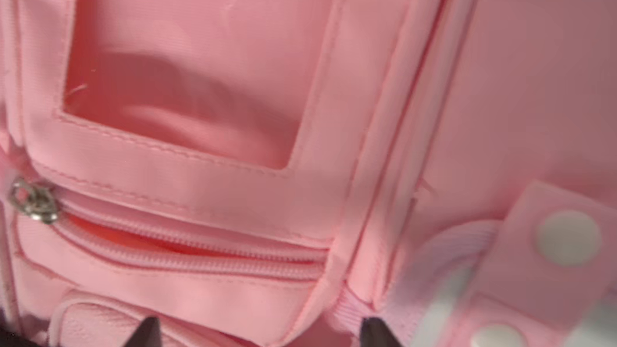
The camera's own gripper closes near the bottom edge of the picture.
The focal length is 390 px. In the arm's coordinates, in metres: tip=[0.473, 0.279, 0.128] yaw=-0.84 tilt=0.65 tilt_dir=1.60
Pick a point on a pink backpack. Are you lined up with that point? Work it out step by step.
Pink backpack: at (280, 48)
Going straight down, the gripper lands at: (299, 296)
Offset right in the image ≈ -0.002 m
Offset up in the image ≈ 0.068 m
Image right, in the arm's axes = (cos(yaw), sin(yaw)) = (cos(-0.84), sin(-0.84)) = (0.667, -0.745)
Image up, in the arm's axes = (-sin(yaw), cos(yaw)) = (0.745, 0.667)
Move = offset right * image right + offset up * image up = -0.002 * (0.667, -0.745) + 0.068 * (0.745, 0.667) = (0.049, 0.047) m
New position = tip + move = (0.473, 0.279) + (0.049, 0.047) = (0.522, 0.326) m
Length of the move = sqrt(0.049^2 + 0.047^2) = 0.068 m
Lined up (within 0.02 m)? 0.068 >= 0.02, so no
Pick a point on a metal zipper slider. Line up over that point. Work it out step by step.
Metal zipper slider: at (32, 198)
Going straight down, the gripper lands at: (299, 296)
Offset right in the image ≈ -0.083 m
Offset up in the image ≈ 0.024 m
Image right, in the arm's axes = (cos(yaw), sin(yaw)) = (cos(-0.84), sin(-0.84)) = (0.667, -0.745)
Image up, in the arm's axes = (-sin(yaw), cos(yaw)) = (0.745, 0.667)
Move = offset right * image right + offset up * image up = -0.083 * (0.667, -0.745) + 0.024 * (0.745, 0.667) = (-0.037, 0.078) m
New position = tip + move = (0.473, 0.279) + (-0.037, 0.078) = (0.436, 0.357) m
Length of the move = sqrt((-0.037)^2 + 0.078^2) = 0.086 m
Lined up to begin with (within 0.02 m)? 0.086 >= 0.02, so no
